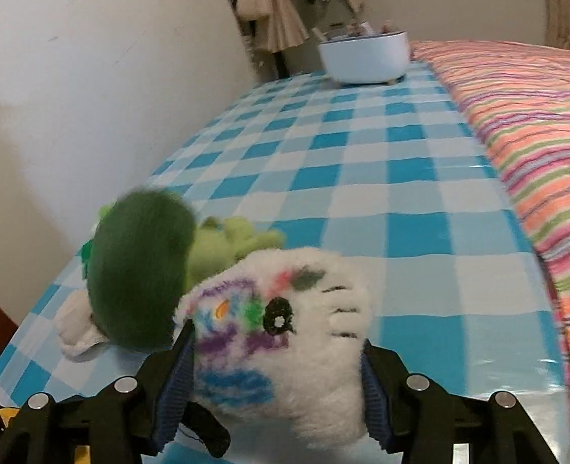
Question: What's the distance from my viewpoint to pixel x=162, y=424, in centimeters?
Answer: 6.2 cm

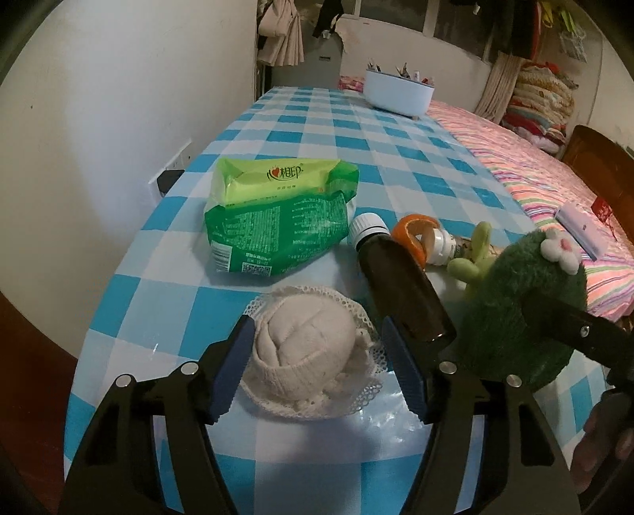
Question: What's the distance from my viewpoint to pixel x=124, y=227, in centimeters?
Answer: 37.5 cm

